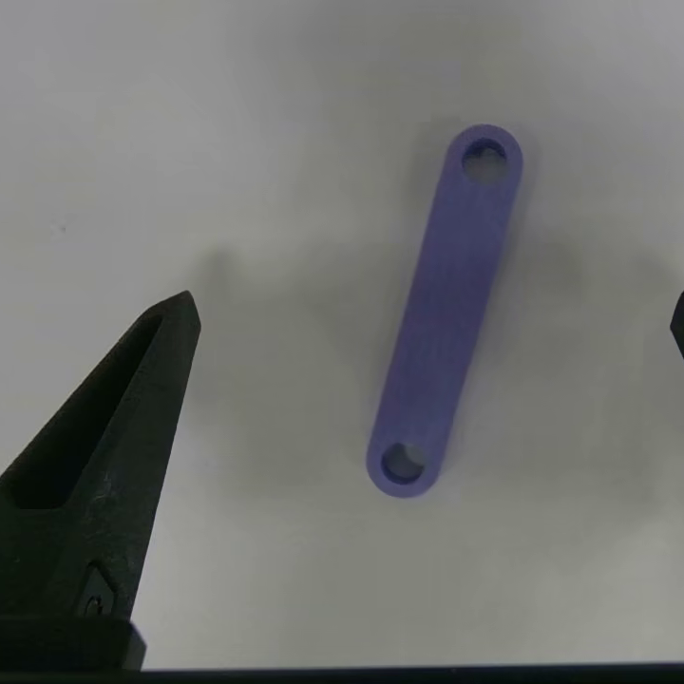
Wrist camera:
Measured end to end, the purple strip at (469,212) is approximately 8.8 centimeters.
